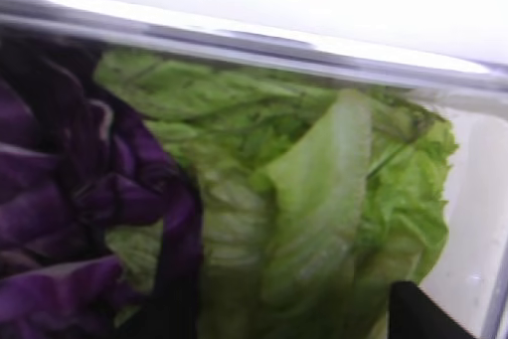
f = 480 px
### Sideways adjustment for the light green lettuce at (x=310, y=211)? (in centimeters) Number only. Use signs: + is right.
+0.4

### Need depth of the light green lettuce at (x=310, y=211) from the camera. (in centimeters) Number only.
11.0

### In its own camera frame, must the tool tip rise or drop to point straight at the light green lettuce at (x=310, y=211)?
up

